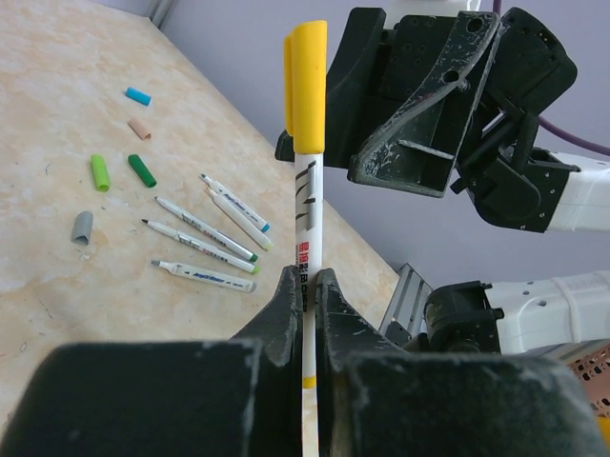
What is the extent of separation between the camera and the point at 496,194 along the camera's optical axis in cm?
29.1

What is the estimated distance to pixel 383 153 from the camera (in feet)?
0.57

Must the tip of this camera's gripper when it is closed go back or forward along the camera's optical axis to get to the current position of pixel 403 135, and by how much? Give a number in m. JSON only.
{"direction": "forward", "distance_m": 0.037}

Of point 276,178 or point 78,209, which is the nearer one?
point 78,209

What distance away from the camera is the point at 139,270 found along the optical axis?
1.079ft

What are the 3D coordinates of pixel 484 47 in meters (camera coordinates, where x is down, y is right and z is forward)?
(-0.097, 0.093, 0.195)

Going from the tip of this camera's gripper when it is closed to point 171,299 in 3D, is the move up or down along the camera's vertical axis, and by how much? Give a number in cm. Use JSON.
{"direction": "down", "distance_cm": 4.4}

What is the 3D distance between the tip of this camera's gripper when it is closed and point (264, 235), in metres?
0.33

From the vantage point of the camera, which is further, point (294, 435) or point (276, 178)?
point (276, 178)

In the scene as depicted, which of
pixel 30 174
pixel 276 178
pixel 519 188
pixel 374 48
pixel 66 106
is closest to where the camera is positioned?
pixel 374 48

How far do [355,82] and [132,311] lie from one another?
0.24 m

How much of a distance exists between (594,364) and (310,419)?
0.76 m

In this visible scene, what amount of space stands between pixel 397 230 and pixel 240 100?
16.16 inches

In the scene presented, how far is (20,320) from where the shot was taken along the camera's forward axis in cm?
24.3

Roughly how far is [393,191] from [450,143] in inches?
19.55

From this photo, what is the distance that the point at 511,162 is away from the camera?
0.953ft

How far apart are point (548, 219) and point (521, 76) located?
118mm

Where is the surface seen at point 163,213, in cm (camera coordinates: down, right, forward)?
(-1.6, -15.6, 39.6)

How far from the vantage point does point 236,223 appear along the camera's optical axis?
0.47 m

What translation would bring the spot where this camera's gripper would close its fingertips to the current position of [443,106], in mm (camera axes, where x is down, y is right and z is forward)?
(-90, 76, 64)

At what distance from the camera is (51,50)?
1.503ft

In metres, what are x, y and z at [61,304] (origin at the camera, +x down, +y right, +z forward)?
(0.055, -0.180, 0.267)

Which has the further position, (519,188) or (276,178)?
(276,178)

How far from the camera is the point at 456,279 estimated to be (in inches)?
27.88

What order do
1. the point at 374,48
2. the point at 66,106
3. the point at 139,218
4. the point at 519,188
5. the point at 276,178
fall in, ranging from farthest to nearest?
the point at 276,178 > the point at 66,106 > the point at 139,218 > the point at 519,188 > the point at 374,48

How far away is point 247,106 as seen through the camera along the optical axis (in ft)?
2.47

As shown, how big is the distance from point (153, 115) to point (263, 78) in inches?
11.27
